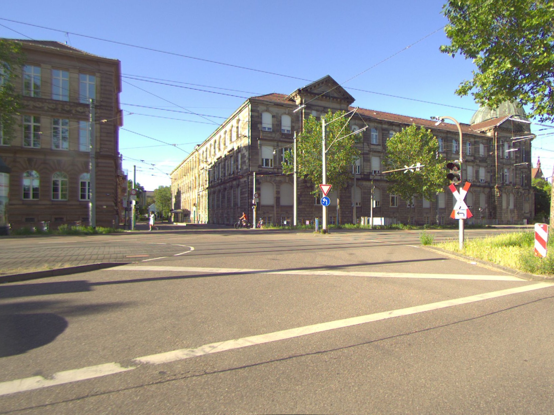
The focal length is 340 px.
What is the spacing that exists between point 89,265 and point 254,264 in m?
3.91

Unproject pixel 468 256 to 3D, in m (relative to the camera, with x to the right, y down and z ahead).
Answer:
(5.80, 1.42, 9.98)

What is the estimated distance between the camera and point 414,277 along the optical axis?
7403 millimetres

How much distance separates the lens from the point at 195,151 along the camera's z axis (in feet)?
243

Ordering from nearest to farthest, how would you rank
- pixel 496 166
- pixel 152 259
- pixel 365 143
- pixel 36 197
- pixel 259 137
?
pixel 152 259
pixel 36 197
pixel 259 137
pixel 365 143
pixel 496 166

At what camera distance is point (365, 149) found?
49.5 m

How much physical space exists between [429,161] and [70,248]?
3982 cm

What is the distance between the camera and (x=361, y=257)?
10131 millimetres

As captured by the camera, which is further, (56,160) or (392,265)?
(56,160)

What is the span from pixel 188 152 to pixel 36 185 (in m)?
47.8

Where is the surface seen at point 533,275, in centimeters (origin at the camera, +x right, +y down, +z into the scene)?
(586, 148, 746)

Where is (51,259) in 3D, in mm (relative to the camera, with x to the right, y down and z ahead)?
(-5810, 1299, 9154)

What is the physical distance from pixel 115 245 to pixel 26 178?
26260 millimetres

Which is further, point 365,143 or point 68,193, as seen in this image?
point 365,143

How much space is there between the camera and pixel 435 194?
47.0m

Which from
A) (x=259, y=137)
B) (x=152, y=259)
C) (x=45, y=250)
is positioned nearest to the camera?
(x=152, y=259)

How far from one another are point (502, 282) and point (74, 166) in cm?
3679

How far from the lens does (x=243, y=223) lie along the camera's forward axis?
37632 millimetres

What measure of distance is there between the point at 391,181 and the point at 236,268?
154 ft

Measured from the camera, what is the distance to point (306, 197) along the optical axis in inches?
1739

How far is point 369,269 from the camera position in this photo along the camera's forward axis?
8.16 metres

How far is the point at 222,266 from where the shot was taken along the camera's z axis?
8394mm

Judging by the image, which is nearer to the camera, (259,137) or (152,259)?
(152,259)
